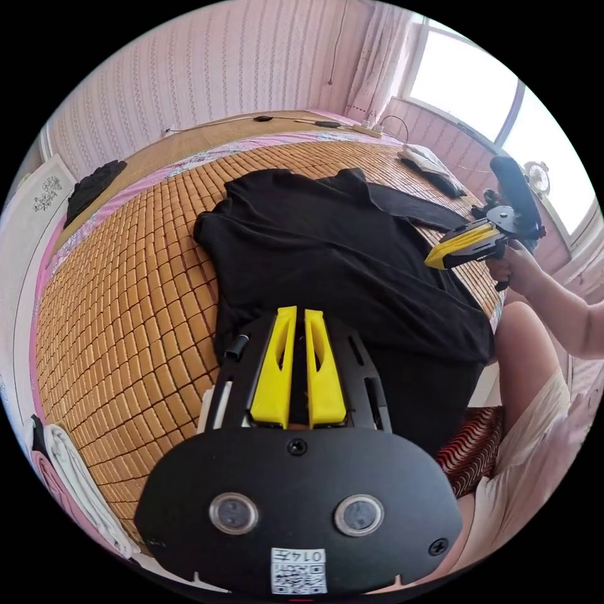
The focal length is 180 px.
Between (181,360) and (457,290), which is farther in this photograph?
(457,290)

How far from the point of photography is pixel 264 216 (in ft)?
0.907

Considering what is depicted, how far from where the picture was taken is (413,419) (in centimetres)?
17.4

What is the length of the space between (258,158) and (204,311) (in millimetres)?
471

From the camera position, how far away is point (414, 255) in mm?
282

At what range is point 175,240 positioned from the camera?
0.249 meters

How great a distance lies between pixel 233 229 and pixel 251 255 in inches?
2.26

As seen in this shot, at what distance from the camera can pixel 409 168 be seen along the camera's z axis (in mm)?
504

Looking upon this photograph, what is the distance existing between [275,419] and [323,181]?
43.8 centimetres

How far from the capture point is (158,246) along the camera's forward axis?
24.2 centimetres

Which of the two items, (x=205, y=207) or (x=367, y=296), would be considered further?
(x=205, y=207)

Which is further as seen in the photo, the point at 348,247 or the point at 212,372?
the point at 348,247

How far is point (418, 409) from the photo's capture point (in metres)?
0.179

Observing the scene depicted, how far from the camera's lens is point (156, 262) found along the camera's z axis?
22.9 cm

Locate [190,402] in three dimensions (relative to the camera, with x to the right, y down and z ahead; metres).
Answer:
(-0.127, 0.107, 0.161)

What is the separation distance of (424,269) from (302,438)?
32.9 centimetres

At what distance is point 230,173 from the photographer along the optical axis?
1.147ft

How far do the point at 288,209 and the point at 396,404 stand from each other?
34.3 centimetres

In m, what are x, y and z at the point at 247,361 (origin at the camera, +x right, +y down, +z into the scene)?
(-0.027, 0.025, 0.081)

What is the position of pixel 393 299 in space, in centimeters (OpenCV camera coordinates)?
(12.4, -1.2, 22.6)

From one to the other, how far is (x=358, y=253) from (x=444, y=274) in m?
0.183
